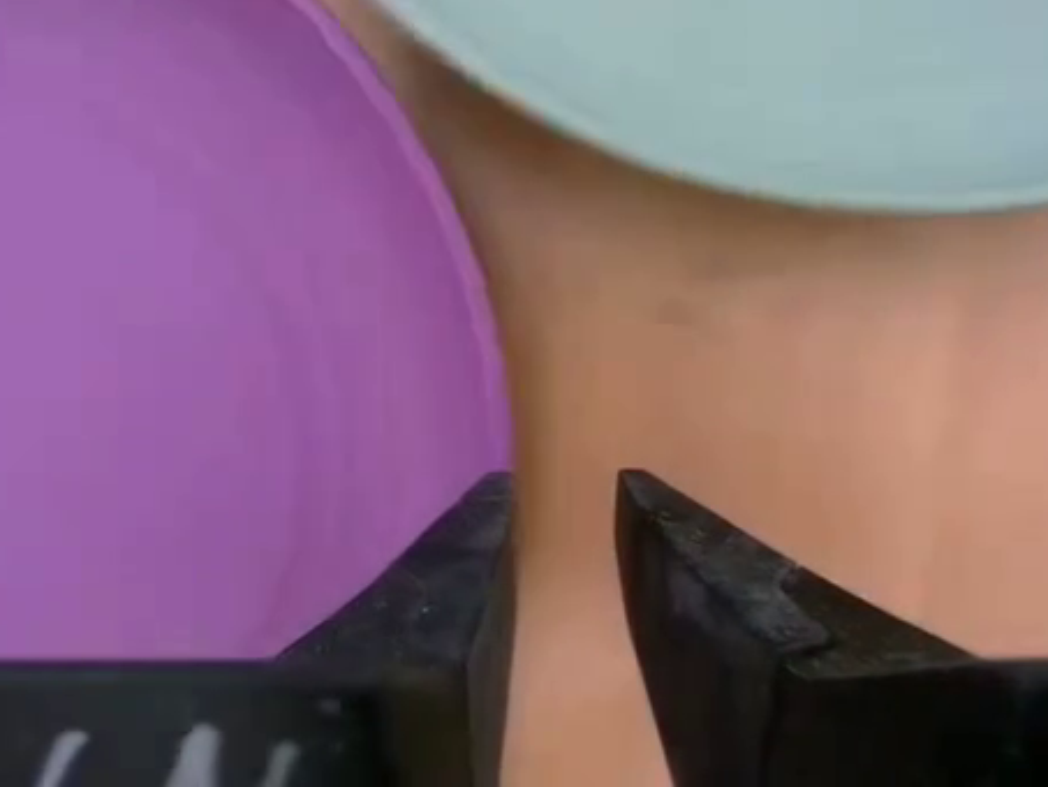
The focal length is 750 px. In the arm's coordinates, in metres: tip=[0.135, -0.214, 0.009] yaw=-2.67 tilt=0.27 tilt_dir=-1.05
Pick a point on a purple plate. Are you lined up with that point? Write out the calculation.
Purple plate: pixel (126, 401)
Spot straight below the gripper: (554, 476)
Error right in the image ≈ -0.075 m
Error up in the image ≈ 0.013 m
Image right, in the arm's axes = (cos(yaw), sin(yaw)) = (cos(-2.67), sin(-2.67)) = (-0.891, -0.454)
Image up, in the arm's axes = (-sin(yaw), cos(yaw)) = (0.454, -0.891)
Move = error right × image right + error up × image up = -0.075 × (-0.891, -0.454) + 0.013 × (0.454, -0.891) = (0.073, 0.022) m
Target = tip + move = (0.135, -0.214) + (0.073, 0.022) = (0.208, -0.192) m
Length of the move = √(0.073² + 0.022²) = 0.076 m
Lined up (within 0.02 m)? 0.076 ≥ 0.02, so no
